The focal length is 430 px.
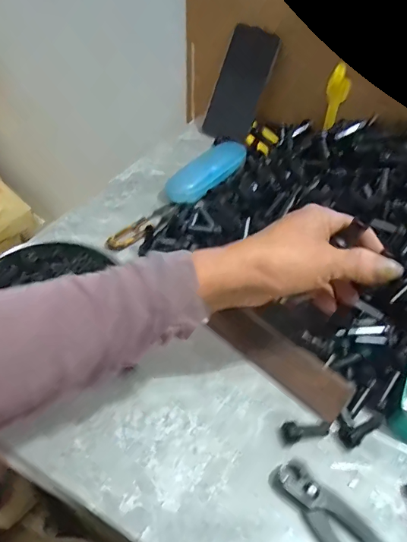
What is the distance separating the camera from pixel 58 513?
3.141ft

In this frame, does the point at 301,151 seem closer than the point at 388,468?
No

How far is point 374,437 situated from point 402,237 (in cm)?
20.9

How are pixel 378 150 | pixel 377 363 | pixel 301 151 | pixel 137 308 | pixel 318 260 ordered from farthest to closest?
pixel 301 151
pixel 378 150
pixel 377 363
pixel 318 260
pixel 137 308

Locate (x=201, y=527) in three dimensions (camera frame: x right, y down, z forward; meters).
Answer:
(-0.001, 0.182, 0.304)

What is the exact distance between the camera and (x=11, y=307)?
9.33 inches

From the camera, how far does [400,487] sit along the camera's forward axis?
337 mm

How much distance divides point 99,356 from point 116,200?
1.113ft

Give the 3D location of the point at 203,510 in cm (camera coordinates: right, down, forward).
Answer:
(0.0, 17.4, 31.2)

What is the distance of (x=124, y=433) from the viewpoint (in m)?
0.347

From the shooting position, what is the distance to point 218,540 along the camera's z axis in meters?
0.301

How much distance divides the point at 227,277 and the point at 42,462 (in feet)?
0.659

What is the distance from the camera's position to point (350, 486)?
333 mm

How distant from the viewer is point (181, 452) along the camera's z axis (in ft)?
1.115

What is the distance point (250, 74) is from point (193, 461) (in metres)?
0.561

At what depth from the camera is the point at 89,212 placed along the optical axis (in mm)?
537

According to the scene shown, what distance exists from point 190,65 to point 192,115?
0.271 ft

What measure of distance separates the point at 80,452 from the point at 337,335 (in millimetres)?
258

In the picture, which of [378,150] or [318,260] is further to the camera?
[378,150]

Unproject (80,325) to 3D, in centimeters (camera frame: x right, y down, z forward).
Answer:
(-7.1, 3.1, 24.9)

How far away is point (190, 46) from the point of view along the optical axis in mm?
733

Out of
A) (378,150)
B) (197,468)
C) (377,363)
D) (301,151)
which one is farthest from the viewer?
(301,151)
